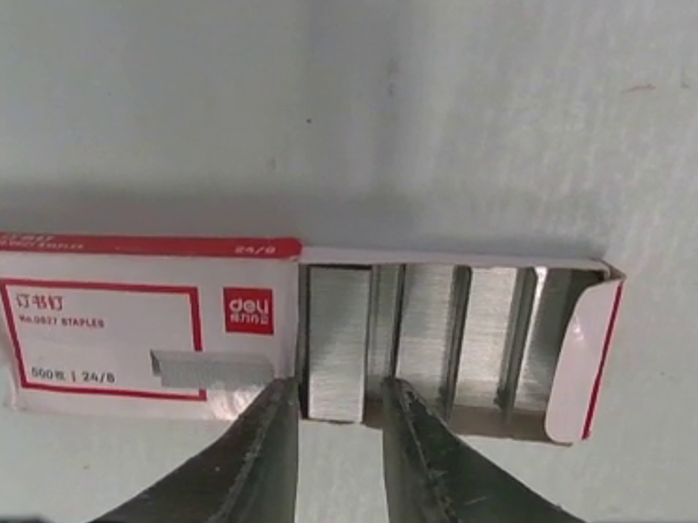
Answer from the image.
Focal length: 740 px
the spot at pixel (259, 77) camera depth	13.9 centimeters
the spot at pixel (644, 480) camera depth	16.5 centimeters
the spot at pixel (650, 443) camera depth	16.2 centimeters
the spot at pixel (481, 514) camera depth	7.9 centimeters
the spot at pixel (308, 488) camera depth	17.3 centimeters
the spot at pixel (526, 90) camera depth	13.6 centimeters
